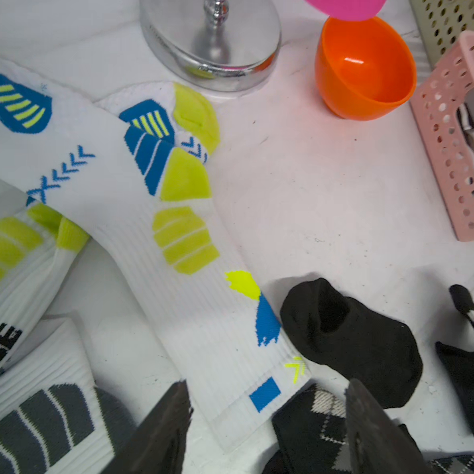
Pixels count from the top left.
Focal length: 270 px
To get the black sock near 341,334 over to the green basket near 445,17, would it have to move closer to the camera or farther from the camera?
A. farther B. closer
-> A
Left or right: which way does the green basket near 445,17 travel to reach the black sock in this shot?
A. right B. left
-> B
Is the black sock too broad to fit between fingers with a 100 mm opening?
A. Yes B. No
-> B
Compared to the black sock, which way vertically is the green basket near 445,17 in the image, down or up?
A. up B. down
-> A
